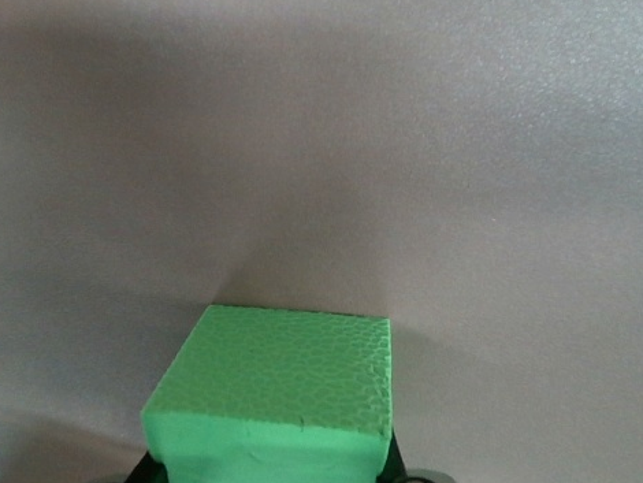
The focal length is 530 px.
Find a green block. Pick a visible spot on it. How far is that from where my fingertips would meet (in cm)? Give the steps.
Where the fingertips would meet: pixel (277, 441), depth ≈ 16.4 cm
Green block: pixel (268, 416), depth ≈ 11.8 cm
Ahead = object depth - fingertip depth = 11.8 - 16.4 = -4.6 cm
Right of the fingertips ≈ 0.1 cm
Down from the fingertips ≈ -2.2 cm
Total distance = sqrt(ahead^2 + right^2 + down^2) = sqrt((-4.6)^2 + 0.1^2 + (-2.2)^2) = 5.1 cm
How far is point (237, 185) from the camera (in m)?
0.162
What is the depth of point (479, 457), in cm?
18.4
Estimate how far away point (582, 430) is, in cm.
17.6
